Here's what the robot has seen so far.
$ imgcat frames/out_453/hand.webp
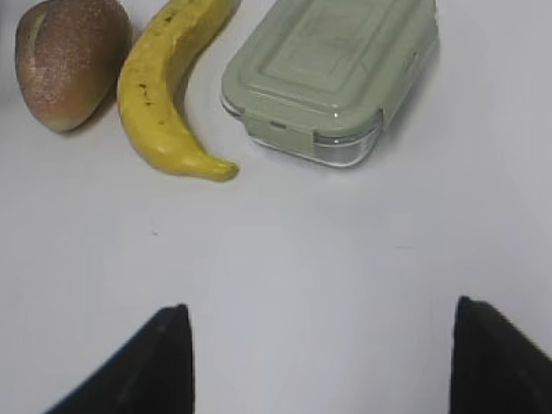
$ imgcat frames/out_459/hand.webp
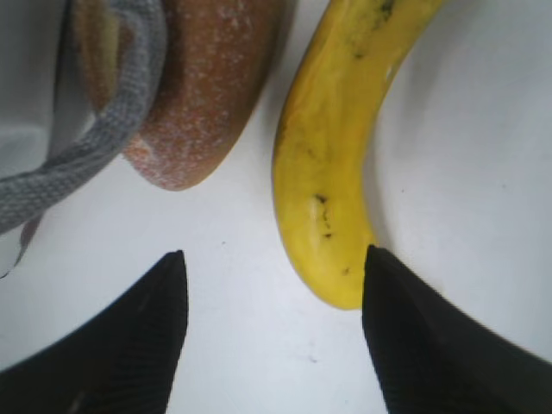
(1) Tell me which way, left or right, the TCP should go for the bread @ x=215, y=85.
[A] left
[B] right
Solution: A
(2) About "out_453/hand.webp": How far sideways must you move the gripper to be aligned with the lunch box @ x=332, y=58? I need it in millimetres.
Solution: right 13 mm
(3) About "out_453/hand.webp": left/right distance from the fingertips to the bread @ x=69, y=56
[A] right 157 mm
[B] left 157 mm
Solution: B
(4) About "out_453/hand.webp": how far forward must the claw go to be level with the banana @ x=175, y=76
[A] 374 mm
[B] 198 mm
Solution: A
